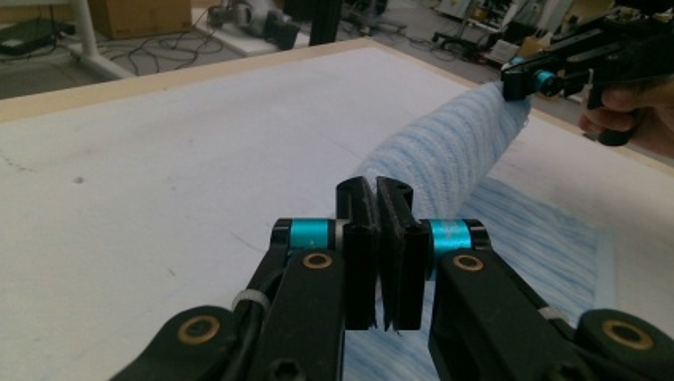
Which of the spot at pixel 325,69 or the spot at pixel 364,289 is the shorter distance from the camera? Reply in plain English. The closer one is the spot at pixel 364,289.
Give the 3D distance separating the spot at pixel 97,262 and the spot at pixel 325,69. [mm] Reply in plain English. Roughly 378 mm.
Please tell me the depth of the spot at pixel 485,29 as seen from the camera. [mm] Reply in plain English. Around 3528 mm.
